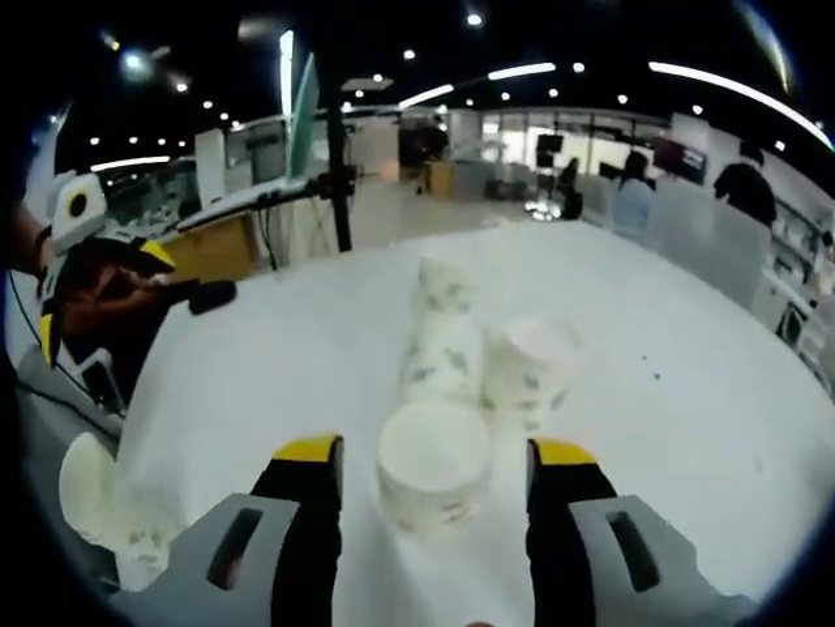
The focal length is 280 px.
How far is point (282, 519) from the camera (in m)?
0.05
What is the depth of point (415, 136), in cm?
439.8
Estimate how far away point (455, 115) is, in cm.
410.4
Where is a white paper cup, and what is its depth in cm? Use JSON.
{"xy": [445, 349], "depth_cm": 18.6}
